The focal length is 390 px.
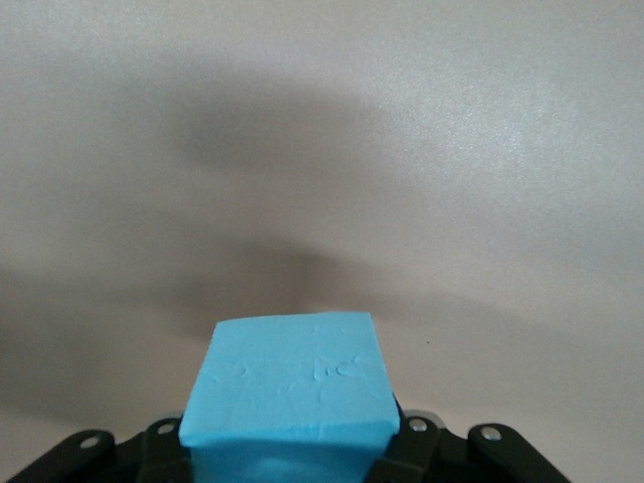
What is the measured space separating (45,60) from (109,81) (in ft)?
0.12

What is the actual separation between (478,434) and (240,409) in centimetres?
6.6

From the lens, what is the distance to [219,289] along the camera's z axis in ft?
0.78

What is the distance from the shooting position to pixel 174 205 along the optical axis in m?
0.22

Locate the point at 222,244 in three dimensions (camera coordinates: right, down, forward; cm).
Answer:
(-6.0, 0.1, 22.9)

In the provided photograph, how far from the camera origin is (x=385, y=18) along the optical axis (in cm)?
18.7

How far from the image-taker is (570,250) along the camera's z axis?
21.3cm

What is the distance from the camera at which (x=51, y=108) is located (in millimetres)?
213

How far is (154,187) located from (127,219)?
0.090 ft

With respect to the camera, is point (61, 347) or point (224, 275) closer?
point (224, 275)

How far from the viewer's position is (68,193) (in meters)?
0.23

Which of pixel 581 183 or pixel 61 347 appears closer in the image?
pixel 581 183

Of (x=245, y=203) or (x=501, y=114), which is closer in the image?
(x=501, y=114)

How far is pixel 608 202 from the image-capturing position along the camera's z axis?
20.3cm

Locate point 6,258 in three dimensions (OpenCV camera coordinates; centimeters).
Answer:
(-20.1, 1.0, 24.4)

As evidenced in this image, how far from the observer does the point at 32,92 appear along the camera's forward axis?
0.694ft

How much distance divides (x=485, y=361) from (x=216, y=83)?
0.22m
